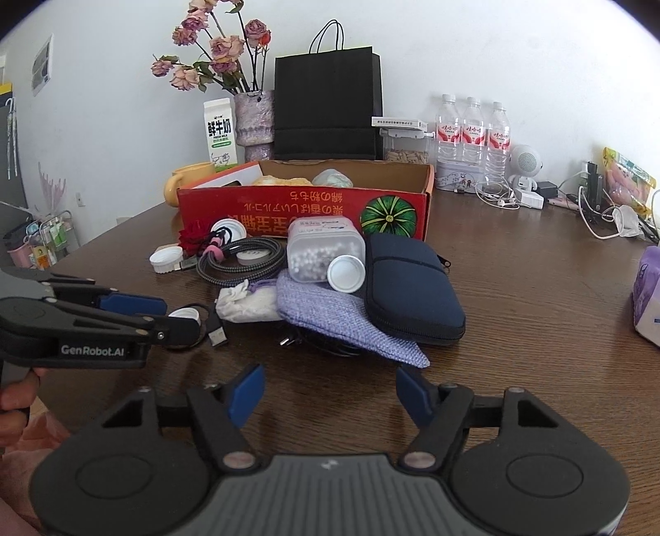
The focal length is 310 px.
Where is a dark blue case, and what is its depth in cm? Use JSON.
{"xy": [411, 289], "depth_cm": 20.4}
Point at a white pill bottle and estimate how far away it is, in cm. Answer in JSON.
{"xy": [326, 250], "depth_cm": 24.0}
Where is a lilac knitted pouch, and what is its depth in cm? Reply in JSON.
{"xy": [338, 318], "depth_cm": 18.1}
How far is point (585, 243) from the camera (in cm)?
37.1
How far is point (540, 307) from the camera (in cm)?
23.2
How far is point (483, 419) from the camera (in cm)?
8.5
